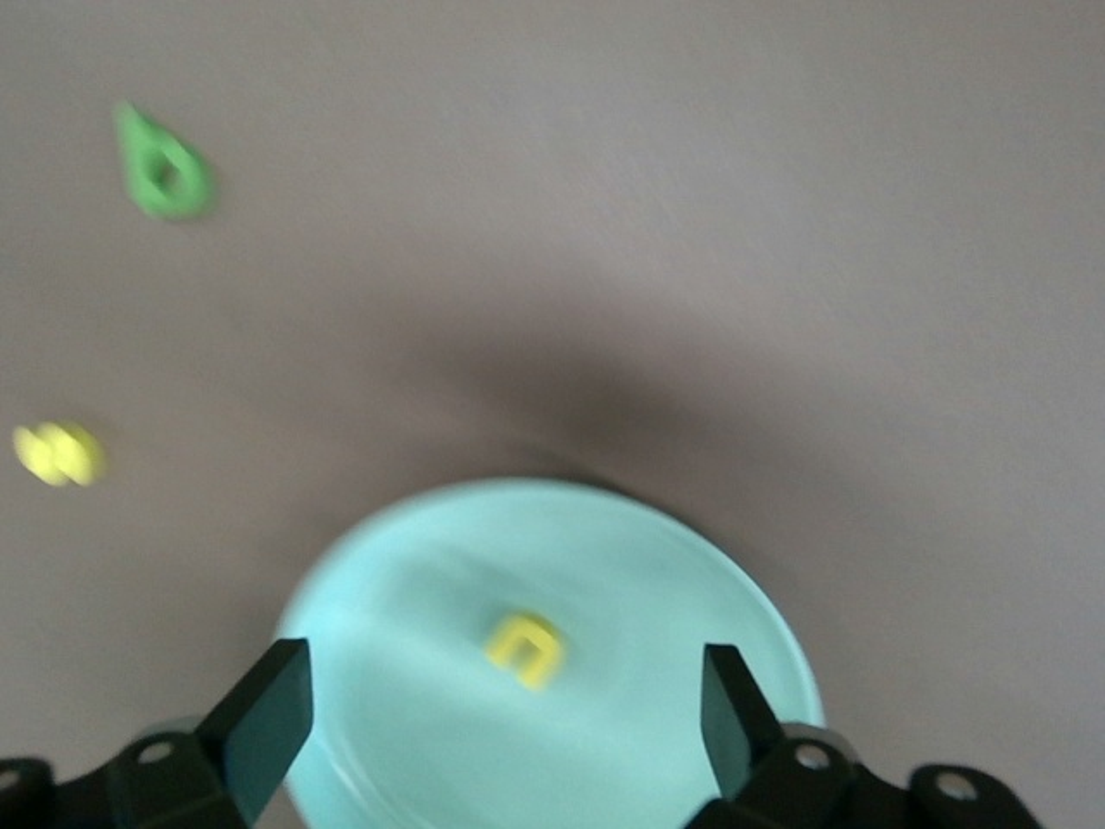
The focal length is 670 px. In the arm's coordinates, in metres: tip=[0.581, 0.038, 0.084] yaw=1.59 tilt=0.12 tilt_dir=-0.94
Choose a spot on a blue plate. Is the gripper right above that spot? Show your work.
Blue plate: pixel (508, 631)
Going straight down, the gripper lands at: (546, 544)
Error right in the image ≈ -0.016 m
Error up in the image ≈ -0.036 m
Image right, in the arm's axes = (cos(yaw), sin(yaw)) = (cos(1.59), sin(1.59)) = (-0.019, 1.000)
Image up, in the arm's axes = (-sin(yaw), cos(yaw)) = (-1.000, -0.019)
Move = error right × image right + error up × image up = -0.016 × (-0.019, 1.000) + (-0.036) × (-1.000, -0.019) = (0.036, -0.015) m
Goal = tip + move = (0.581, 0.038) + (0.036, -0.015) = (0.617, 0.023) m
Distance to move = √(0.036² + (-0.015)²) = 0.039 m
Lined up (within 0.02 m)? 0.039 ≥ 0.02, so no
